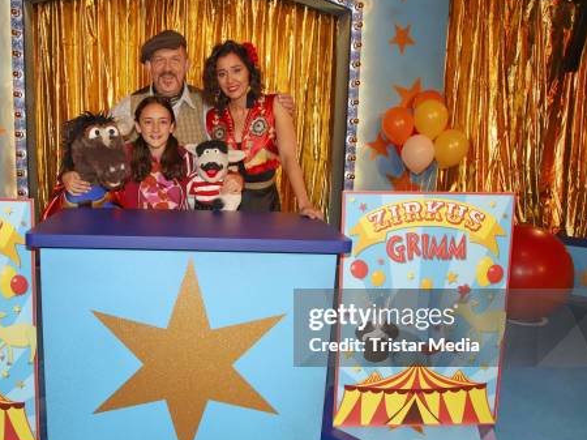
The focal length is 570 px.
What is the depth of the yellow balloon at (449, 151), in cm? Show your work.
Endpoints: (450, 128), (450, 167)
Real span ≈ 26.0 cm
Apparent span = 167 − 128 = 39 px
Depth = focal length × real span / apparent span = 570 × 26.0 / 39 = 380.0 cm
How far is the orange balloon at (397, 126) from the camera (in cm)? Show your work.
Endpoints: (397, 106), (397, 146)
Real span ≈ 27.2 cm
Apparent span = 146 − 106 = 40 px
Depth = focal length × real span / apparent span = 570 × 27.2 / 40 = 387.6 cm
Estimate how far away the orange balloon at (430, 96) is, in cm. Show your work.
Endpoints: (413, 100), (444, 98)
Real span ≈ 21.7 cm
Apparent span = √((444 − 413)² + (100 − 98)²) = 31 px
Depth = focal length × real span / apparent span = 570 × 21.7 / 31 = 399.0 cm
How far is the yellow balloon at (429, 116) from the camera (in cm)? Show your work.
Endpoints: (432, 99), (432, 139)
Real span ≈ 26.8 cm
Apparent span = 139 − 99 = 40 px
Depth = focal length × real span / apparent span = 570 × 26.8 / 40 = 381.9 cm
